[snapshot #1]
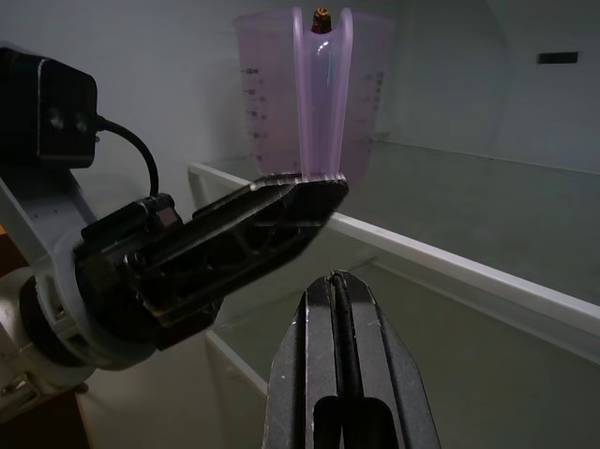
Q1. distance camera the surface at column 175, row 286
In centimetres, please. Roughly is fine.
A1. Approximately 12cm.

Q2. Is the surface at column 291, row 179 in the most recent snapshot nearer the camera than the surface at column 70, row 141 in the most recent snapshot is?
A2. Yes.

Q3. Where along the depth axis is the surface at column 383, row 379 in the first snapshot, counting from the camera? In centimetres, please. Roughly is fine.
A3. Approximately 7cm.

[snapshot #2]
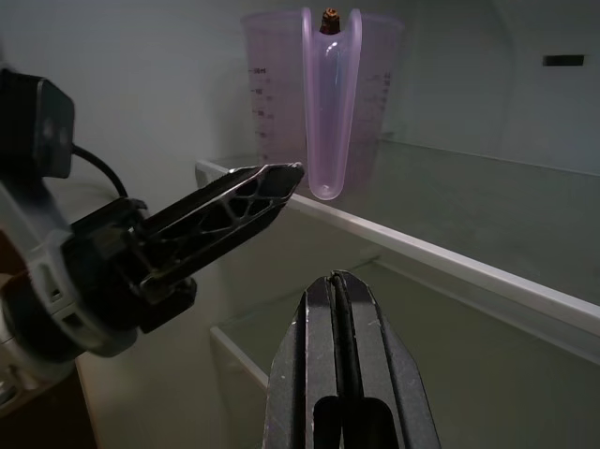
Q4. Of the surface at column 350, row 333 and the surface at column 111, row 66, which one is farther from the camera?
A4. The surface at column 111, row 66.

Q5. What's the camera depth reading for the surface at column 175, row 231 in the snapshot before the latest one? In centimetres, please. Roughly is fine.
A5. Approximately 12cm.

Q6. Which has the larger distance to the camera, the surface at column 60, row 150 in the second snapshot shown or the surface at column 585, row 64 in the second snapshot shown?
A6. The surface at column 585, row 64 in the second snapshot shown.

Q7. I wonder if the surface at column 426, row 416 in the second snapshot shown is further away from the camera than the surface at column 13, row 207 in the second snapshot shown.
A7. No.

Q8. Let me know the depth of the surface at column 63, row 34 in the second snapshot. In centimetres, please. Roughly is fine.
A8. Approximately 28cm.

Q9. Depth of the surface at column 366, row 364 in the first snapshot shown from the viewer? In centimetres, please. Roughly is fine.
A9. Approximately 7cm.

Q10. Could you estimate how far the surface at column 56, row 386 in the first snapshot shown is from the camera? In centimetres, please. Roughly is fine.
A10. Approximately 15cm.

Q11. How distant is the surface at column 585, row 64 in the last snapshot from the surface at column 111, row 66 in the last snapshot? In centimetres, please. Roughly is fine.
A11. Approximately 44cm.

